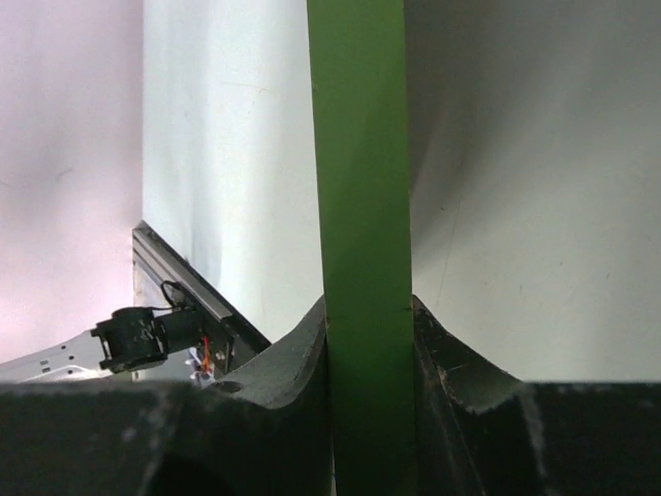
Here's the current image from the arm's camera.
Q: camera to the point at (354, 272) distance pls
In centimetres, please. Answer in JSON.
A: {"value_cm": 10.4}
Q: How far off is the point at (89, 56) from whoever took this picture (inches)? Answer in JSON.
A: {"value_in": 30.4}
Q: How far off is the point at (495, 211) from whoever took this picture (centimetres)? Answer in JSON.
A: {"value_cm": 31.8}
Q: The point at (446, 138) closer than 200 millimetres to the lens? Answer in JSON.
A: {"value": false}
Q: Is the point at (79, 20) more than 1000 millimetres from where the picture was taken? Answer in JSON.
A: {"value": false}
